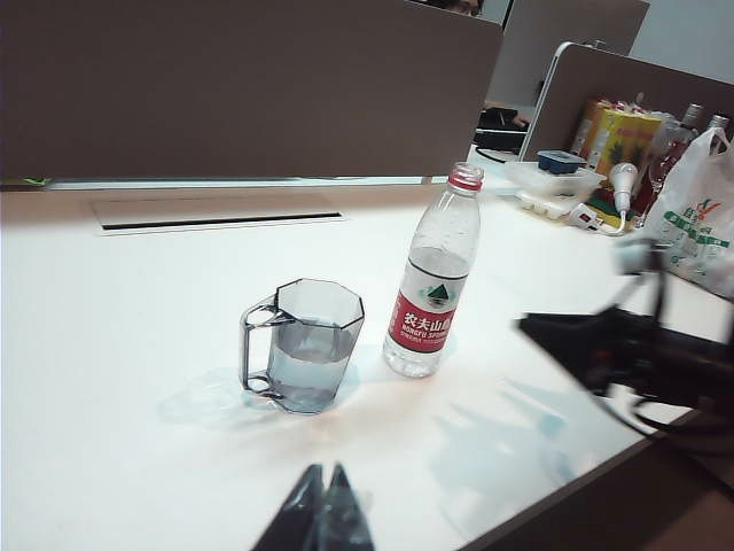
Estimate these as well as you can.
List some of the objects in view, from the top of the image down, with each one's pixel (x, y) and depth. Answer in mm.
yellow juice carton: [591, 118], 1264 mm
yellow juice carton: [647, 126], 1229 mm
yellow juice carton: [614, 142], 1225 mm
blue plastic box: [556, 162], 1144 mm
glass bottle: [653, 180], 1280 mm
clear plastic container: [580, 184], 1163 mm
white plastic bag: [693, 214], 964 mm
plastic water bottle: [443, 249], 500 mm
clear glass mug: [315, 325], 438 mm

